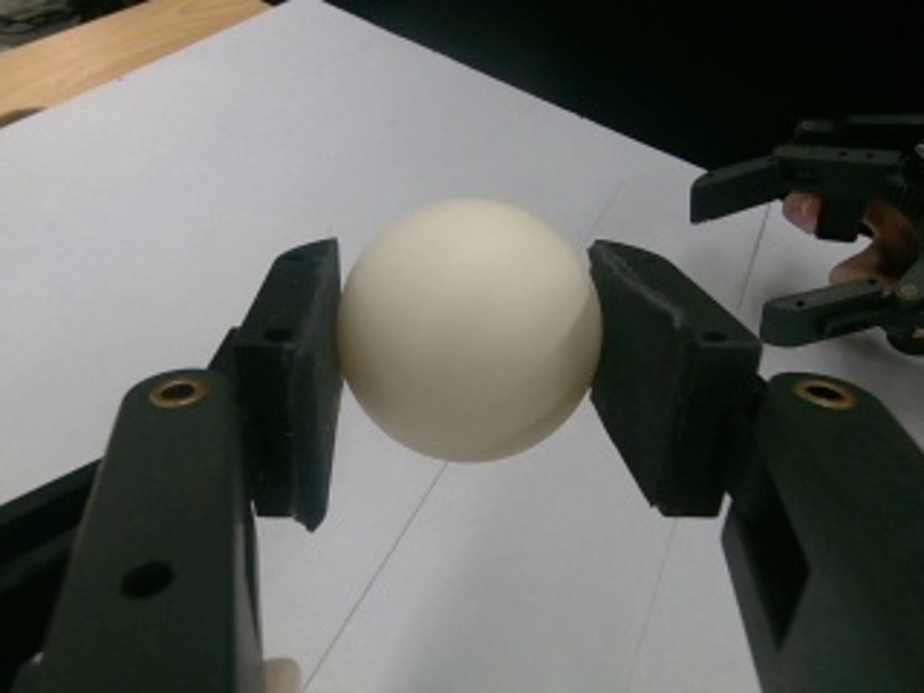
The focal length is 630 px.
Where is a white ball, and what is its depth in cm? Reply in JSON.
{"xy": [423, 353], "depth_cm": 9.6}
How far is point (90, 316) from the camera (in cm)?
27.0
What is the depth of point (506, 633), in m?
0.214
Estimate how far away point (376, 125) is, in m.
0.413
